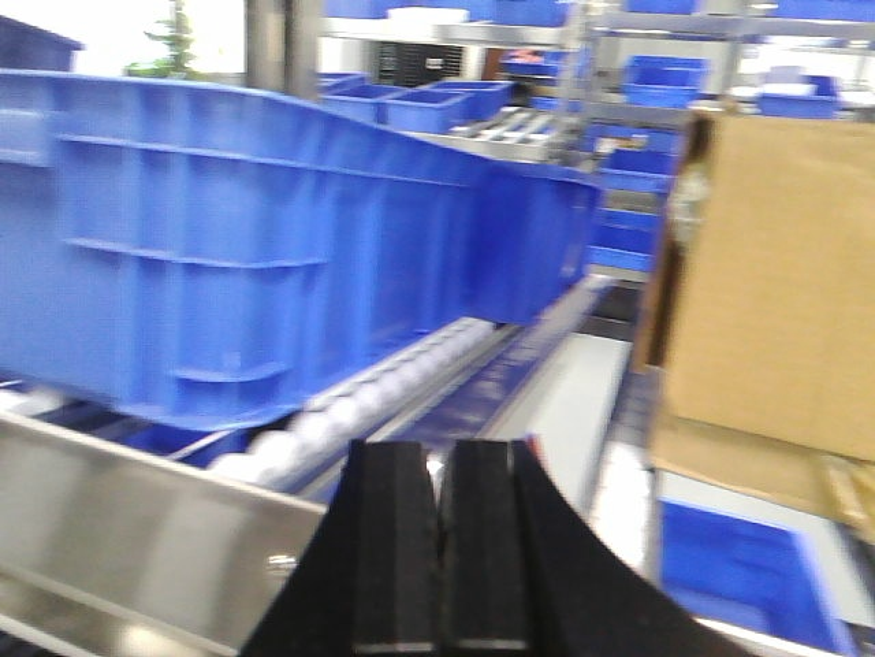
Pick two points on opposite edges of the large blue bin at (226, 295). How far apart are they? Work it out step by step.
True span ~ 16.1 cm
Edges: (213, 427), (247, 91)
Span in the image = sqrt((247 - 213)**2 + (427 - 91)**2) = 338 px
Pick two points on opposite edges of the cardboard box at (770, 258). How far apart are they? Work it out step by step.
True span ~ 16.0 cm
Edges: (770, 118), (770, 437)
Span in the image = 437 - 118 = 319 px
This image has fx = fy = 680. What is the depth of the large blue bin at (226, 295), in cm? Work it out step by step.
Depth = focal length * true span / span in the image = 680 * 16.1 / 338 = 32.4 cm
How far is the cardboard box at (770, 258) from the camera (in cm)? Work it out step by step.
Depth = focal length * true span / span in the image = 680 * 16.0 / 319 = 34.1 cm
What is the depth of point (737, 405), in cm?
35.5
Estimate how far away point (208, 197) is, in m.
0.319
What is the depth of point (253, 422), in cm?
34.2
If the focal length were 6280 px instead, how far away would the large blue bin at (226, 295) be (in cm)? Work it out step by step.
Depth = focal length * true span / span in the image = 6280 * 16.1 / 338 = 299.1 cm
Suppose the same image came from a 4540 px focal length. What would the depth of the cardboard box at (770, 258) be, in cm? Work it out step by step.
Depth = focal length * true span / span in the image = 4540 * 16.0 / 319 = 227.7 cm
